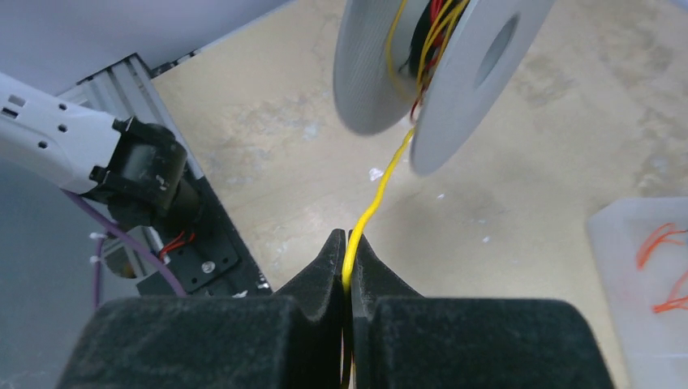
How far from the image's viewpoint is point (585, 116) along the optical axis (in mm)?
452

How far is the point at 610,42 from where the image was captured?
49.5 centimetres

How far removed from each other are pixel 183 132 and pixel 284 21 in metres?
0.240

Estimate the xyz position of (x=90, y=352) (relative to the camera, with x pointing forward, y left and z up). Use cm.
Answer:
(3.1, 2.3, -1.4)

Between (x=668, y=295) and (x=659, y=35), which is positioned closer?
(x=668, y=295)

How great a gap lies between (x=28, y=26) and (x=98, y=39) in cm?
7.4

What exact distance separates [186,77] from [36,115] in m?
0.299

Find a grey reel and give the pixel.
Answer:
[454, 65]

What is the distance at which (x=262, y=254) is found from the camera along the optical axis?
16.26 inches

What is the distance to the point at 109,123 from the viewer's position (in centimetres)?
29.5

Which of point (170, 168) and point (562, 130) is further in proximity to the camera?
point (562, 130)

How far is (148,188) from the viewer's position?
0.308 metres

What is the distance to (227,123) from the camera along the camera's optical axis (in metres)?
0.490

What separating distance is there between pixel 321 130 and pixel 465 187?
0.654 feet

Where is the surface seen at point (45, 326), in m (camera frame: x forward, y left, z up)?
(0.390, 0.342, -0.141)

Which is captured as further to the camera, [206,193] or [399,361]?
[206,193]

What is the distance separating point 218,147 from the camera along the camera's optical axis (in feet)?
1.562

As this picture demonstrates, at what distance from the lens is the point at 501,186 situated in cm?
42.3
